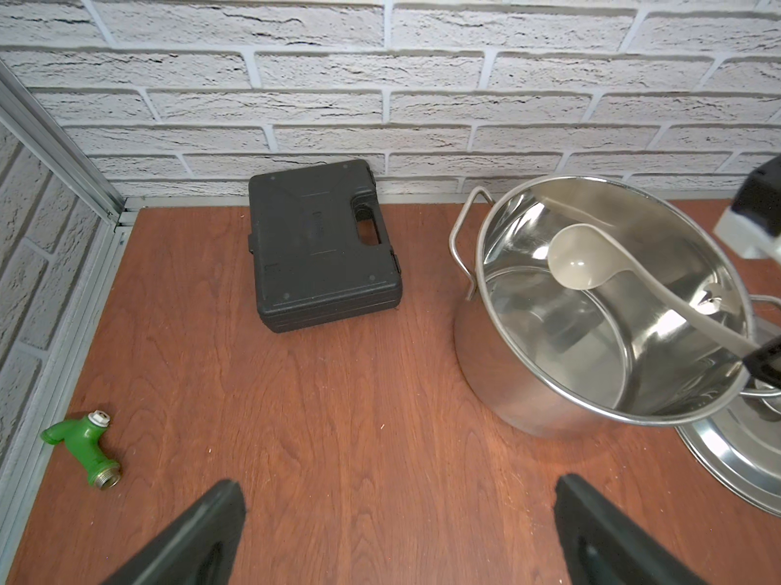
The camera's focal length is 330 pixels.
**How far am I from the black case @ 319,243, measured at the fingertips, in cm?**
38.9 cm

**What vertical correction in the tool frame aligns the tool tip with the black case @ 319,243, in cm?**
down 4.9 cm

